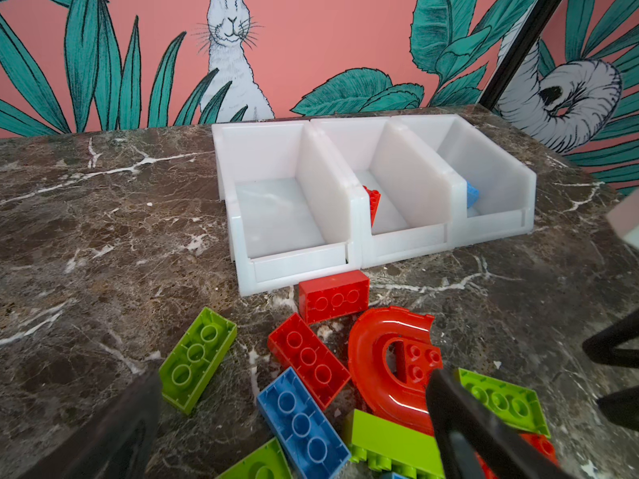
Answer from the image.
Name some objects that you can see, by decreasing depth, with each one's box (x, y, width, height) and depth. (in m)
- white plastic bin: [392, 115, 144, 131], 0.352 m
- white plastic bin: [212, 120, 156, 176], 0.340 m
- white plastic bin: [311, 117, 155, 151], 0.326 m
- red toy brick: [299, 271, 71, 53], 0.244 m
- red toy brick: [267, 313, 83, 97], 0.224 m
- green toy brick: [455, 369, 96, 69], 0.218 m
- red toy brick: [348, 306, 95, 129], 0.209 m
- green toy brick: [159, 307, 78, 108], 0.204 m
- blue toy brick: [257, 367, 94, 112], 0.177 m
- green toy brick: [342, 410, 103, 69], 0.174 m

